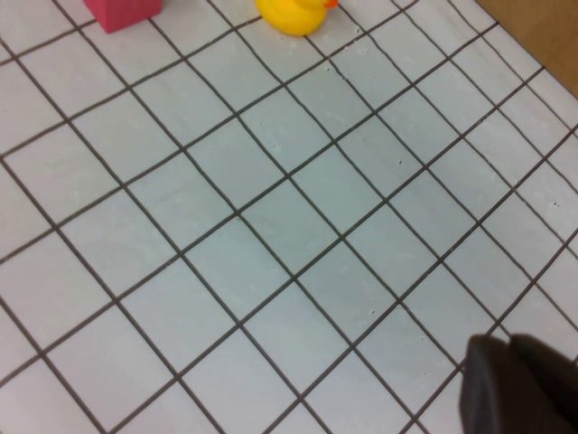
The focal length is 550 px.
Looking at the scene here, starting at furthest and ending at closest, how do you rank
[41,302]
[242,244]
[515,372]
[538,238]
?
[538,238] → [242,244] → [41,302] → [515,372]

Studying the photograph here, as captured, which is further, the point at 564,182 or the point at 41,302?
the point at 564,182

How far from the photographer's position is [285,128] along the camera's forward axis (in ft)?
1.095

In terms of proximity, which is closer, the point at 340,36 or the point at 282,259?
the point at 282,259

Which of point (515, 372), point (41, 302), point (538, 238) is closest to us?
point (515, 372)

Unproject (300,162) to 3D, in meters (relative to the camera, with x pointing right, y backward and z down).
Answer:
(0.008, -0.328, -0.040)

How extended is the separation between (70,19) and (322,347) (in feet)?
0.777

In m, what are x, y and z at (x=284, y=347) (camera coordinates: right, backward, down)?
(-0.002, -0.286, 0.062)

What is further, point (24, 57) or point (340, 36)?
point (340, 36)

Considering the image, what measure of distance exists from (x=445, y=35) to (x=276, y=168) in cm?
17.5

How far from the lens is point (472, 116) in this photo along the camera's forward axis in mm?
377

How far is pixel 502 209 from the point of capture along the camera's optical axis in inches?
14.01

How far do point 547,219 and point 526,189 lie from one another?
0.077 feet

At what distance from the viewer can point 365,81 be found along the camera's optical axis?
36.3cm

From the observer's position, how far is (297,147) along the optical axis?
0.331 meters

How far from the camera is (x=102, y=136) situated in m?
0.301

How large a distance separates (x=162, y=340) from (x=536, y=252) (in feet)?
0.777

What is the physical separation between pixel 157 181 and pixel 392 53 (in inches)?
7.40

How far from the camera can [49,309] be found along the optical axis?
263 millimetres

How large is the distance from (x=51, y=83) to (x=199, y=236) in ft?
0.386

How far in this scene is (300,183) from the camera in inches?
12.72

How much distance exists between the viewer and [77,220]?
281mm

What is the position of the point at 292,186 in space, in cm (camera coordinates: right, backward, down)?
(0.3, -32.1, -2.5)
